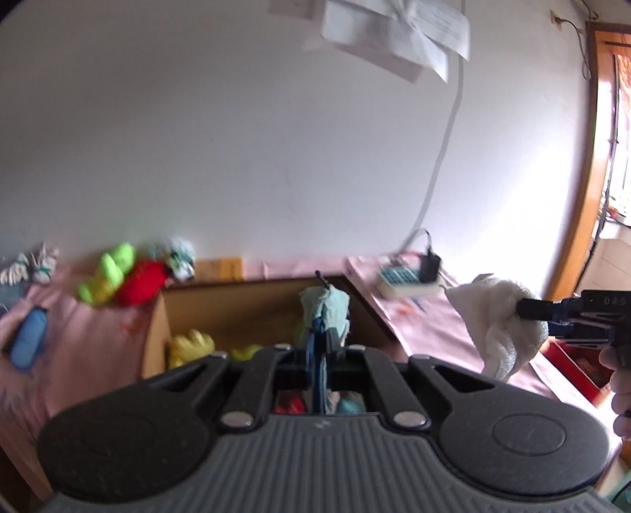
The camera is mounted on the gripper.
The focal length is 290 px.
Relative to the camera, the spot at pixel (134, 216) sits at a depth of 62.0 centimetres.
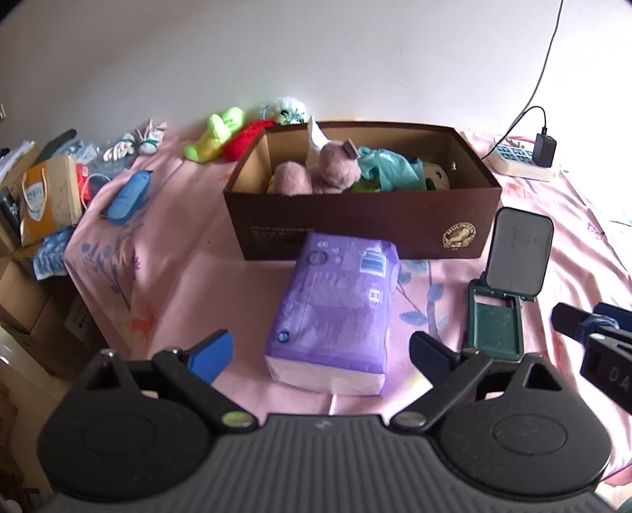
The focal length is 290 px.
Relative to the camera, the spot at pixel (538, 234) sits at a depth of 23.3 centimetres.
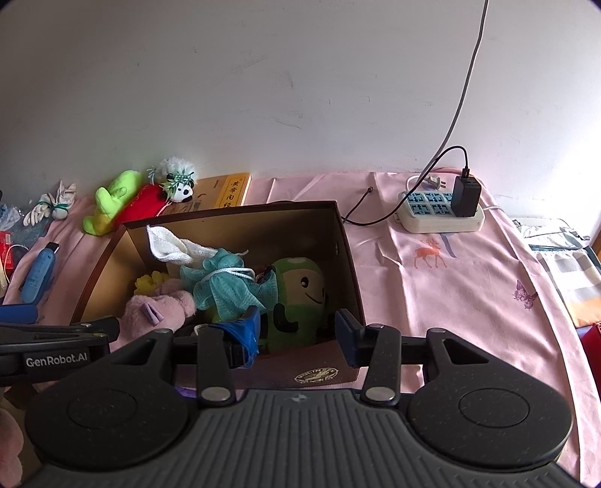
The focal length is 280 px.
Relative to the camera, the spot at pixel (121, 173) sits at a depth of 57.4 centimetres.
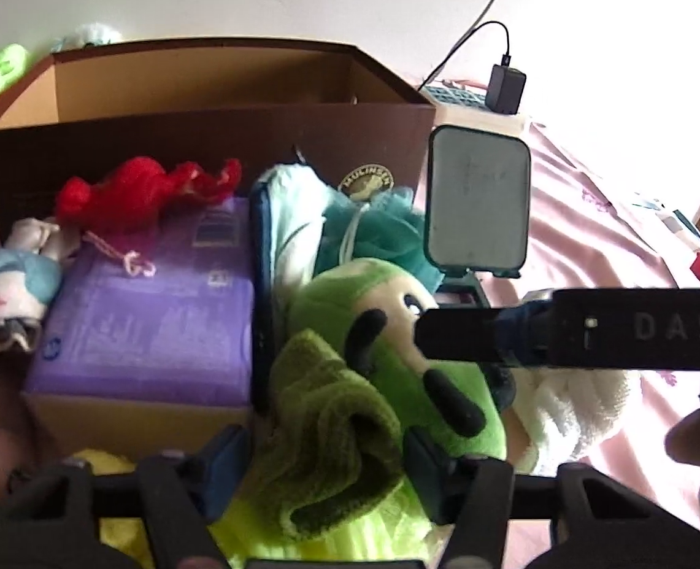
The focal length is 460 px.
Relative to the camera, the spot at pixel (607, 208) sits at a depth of 51.2 centimetres.
